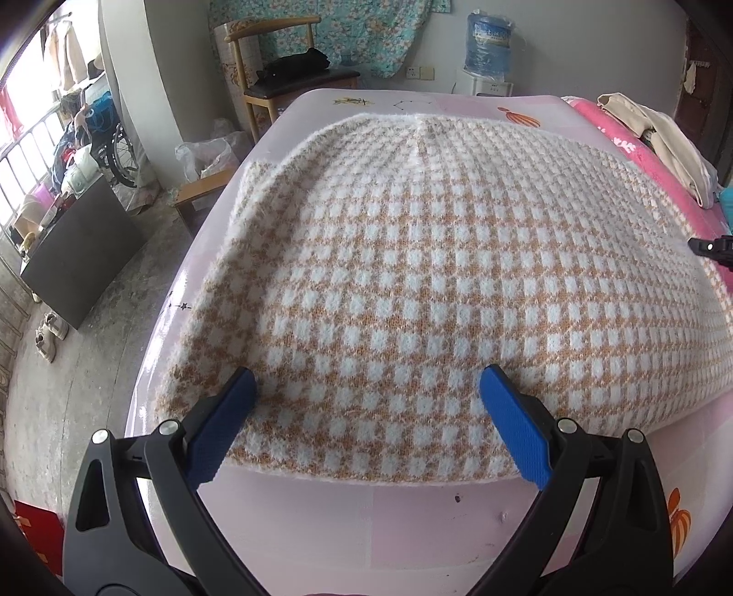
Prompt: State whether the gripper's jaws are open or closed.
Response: Open

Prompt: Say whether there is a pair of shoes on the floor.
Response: Yes, on the left.

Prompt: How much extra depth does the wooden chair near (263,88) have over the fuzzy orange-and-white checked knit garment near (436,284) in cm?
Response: about 70.1 cm

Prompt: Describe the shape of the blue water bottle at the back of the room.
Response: It is roughly cylindrical.

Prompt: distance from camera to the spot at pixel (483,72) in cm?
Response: about 107.4 cm

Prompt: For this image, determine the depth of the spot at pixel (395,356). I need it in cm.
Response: about 11.5 cm

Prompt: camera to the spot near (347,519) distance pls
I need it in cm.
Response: about 10.0 cm

